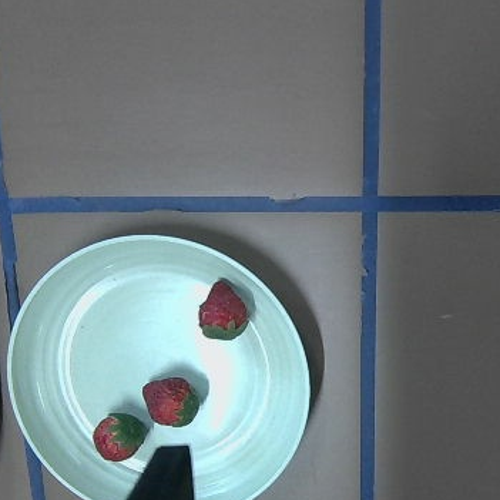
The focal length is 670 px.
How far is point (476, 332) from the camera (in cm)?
43.1
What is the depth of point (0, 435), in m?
0.470
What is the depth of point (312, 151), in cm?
40.8
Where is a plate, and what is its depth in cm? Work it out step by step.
Position in the image: (106, 326)
Endpoints: (7, 363), (308, 388)
Span in pixels = sqrt((308 - 7)^2 + (388 - 363)^2) = 302 px
True span: about 19.3 cm
Depth = focal length * true span / span in pixels = 670 * 19.3 / 302 = 42.8 cm
